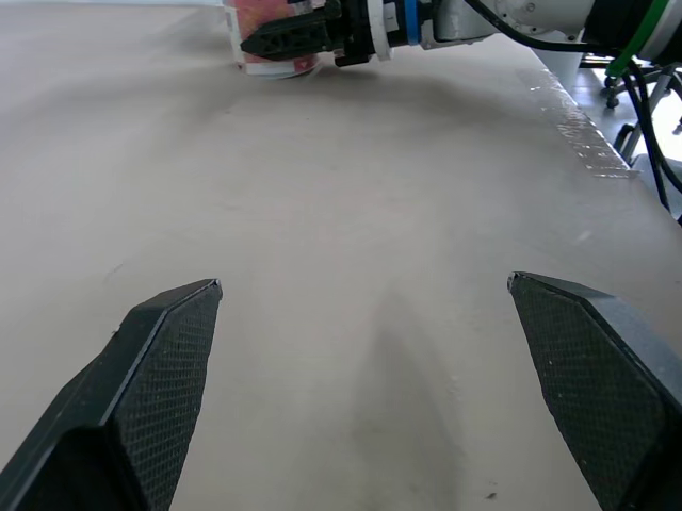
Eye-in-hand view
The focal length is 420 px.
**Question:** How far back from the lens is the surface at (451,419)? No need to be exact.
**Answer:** roughly 12 cm

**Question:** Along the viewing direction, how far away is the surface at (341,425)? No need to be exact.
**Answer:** roughly 12 cm

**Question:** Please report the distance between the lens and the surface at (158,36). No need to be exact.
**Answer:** roughly 48 cm

